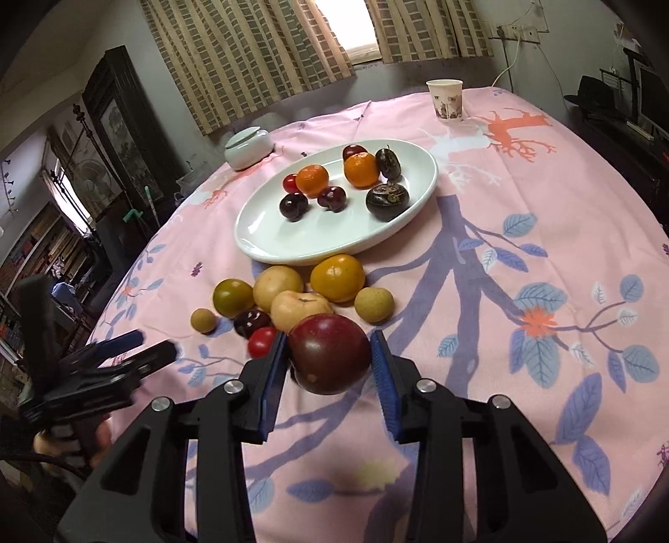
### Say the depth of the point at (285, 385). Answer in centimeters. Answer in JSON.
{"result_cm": 17.2}

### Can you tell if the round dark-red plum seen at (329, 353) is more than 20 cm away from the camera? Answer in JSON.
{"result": false}

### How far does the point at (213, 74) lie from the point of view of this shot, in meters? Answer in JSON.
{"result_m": 0.933}

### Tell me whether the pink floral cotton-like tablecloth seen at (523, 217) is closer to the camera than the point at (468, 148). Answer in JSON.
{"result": true}

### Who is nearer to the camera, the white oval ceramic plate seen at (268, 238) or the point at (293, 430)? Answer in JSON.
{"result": "point at (293, 430)"}

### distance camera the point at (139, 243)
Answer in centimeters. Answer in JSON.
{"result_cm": 164.0}

